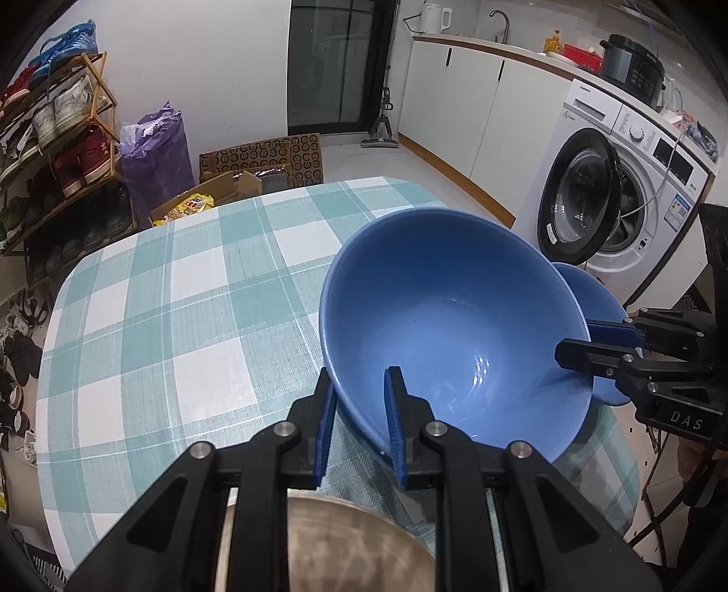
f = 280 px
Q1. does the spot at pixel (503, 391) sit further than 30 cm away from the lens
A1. no

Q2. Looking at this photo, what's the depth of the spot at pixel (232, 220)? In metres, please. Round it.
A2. roughly 0.37 m

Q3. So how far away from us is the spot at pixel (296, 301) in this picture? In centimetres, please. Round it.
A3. roughly 29 cm

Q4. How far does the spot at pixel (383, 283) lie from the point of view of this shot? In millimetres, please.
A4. roughly 186 mm

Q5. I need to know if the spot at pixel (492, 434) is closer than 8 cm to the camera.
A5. no

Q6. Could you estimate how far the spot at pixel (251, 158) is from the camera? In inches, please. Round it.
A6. roughly 36 in

